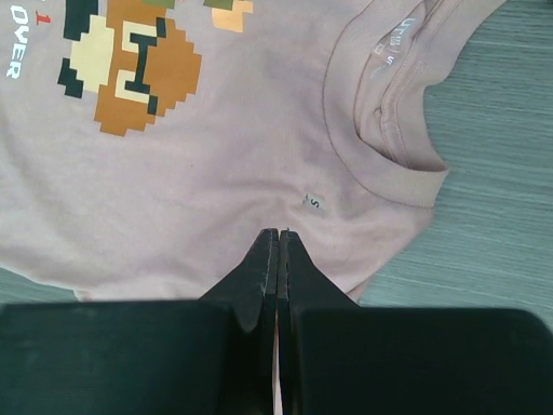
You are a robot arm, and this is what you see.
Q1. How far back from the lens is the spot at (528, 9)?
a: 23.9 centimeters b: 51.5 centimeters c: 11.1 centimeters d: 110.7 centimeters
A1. a: 23.9 centimeters

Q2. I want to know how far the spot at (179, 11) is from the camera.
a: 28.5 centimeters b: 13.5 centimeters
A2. a: 28.5 centimeters

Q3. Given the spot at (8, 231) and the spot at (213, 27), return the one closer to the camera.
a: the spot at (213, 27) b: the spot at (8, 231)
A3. a: the spot at (213, 27)

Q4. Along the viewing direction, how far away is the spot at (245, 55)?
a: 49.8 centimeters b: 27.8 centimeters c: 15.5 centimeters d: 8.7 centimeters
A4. b: 27.8 centimeters

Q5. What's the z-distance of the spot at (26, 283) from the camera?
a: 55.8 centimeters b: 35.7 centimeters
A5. b: 35.7 centimeters

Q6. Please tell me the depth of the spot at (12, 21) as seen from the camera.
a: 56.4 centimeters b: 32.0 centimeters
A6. b: 32.0 centimeters

